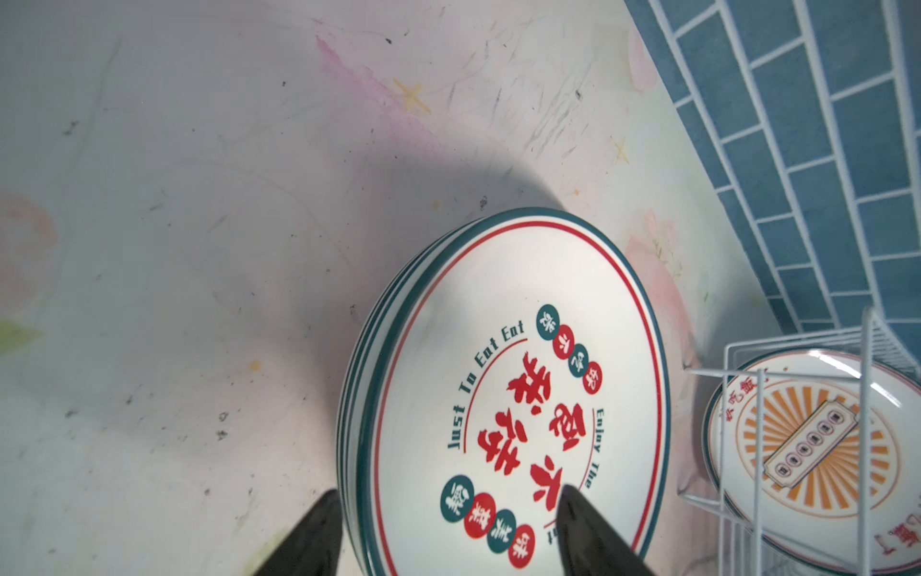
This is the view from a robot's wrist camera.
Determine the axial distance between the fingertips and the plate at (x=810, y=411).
169 mm
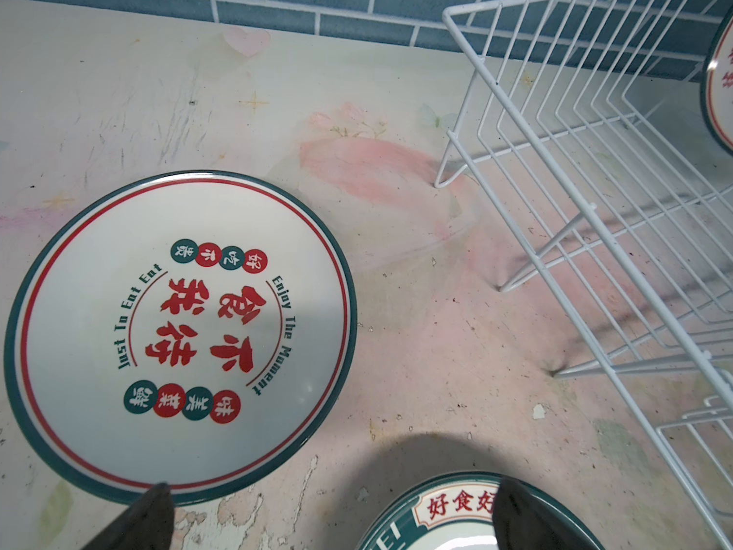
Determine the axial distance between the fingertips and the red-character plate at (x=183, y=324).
127 mm
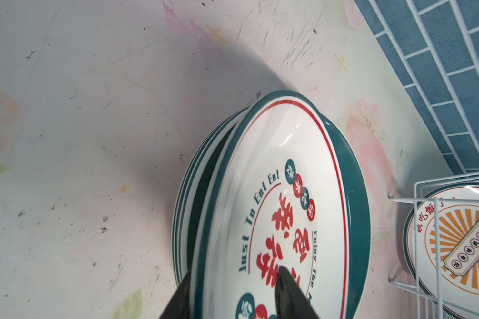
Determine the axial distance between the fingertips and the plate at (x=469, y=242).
160 mm
